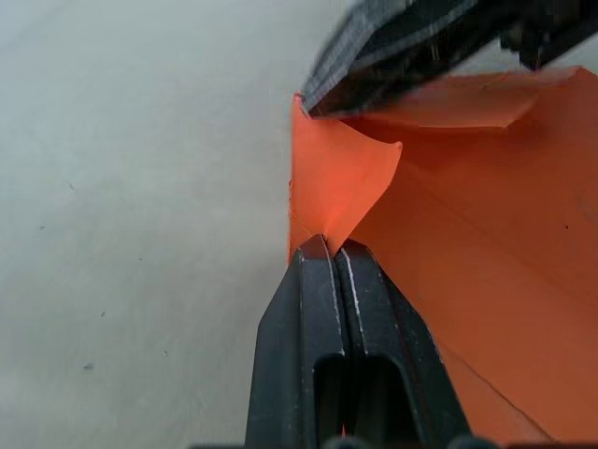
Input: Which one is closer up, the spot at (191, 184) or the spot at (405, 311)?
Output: the spot at (405, 311)
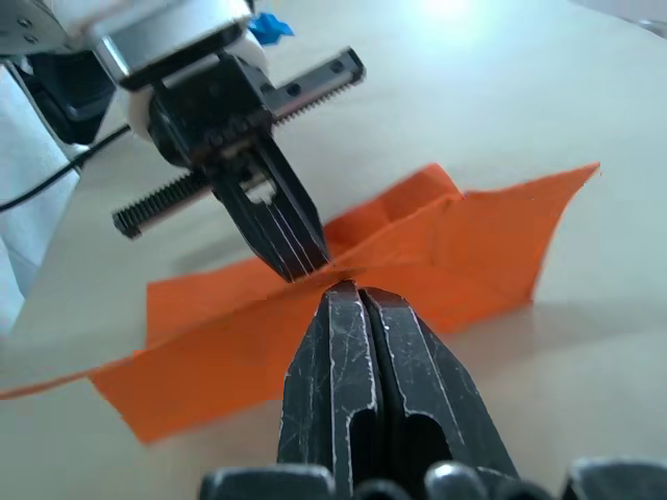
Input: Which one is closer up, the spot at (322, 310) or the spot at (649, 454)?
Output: the spot at (322, 310)
